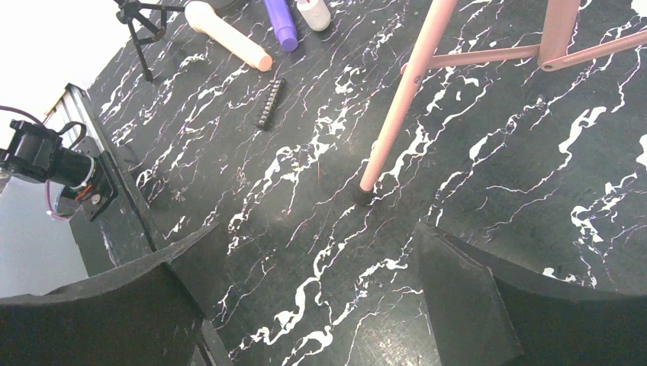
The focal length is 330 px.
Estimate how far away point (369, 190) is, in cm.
32.9
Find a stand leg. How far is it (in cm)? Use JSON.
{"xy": [429, 37], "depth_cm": 20.1}
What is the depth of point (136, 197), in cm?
53.3
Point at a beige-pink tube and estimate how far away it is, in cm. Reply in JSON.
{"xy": [205, 22], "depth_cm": 53.8}
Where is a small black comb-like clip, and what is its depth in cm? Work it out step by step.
Pixel: (277, 84)
Endpoints: (261, 128), (279, 78)
Size in pixels = √((279 - 261)² + (128 - 78)²) = 53 px
Real size ≈ 7.7 cm
Depth = focal length · real size / size in pixels = 330 · 7.7 / 53 = 47.9 cm
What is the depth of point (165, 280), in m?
0.09
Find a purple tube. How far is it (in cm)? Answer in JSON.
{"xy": [284, 27], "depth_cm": 46.7}
